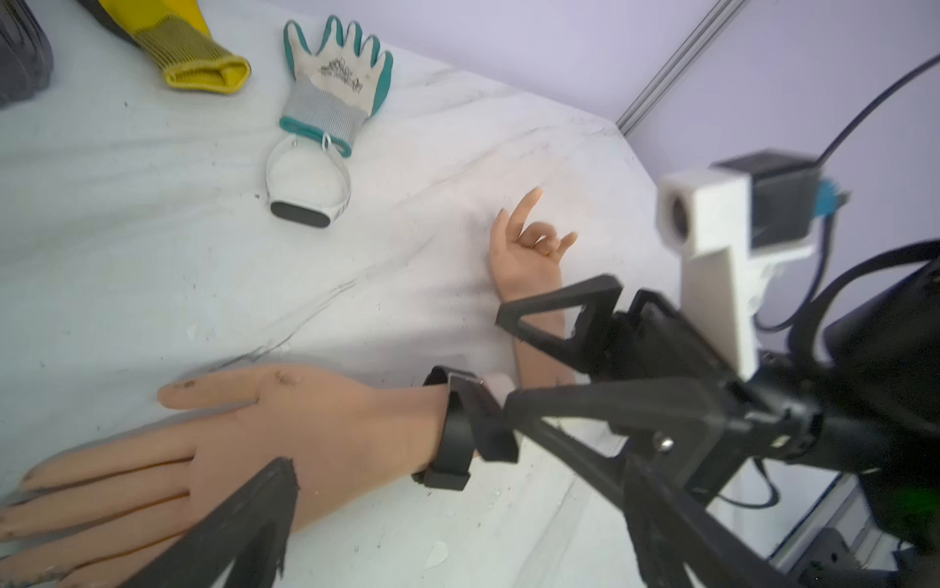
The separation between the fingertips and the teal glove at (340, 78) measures 421 mm.
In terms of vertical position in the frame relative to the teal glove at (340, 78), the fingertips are further down.
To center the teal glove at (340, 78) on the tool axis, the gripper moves 140 mm to the left and 120 mm up.
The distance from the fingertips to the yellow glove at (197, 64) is 378 mm.
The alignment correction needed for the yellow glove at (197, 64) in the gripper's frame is 229 mm to the left and 122 mm up.
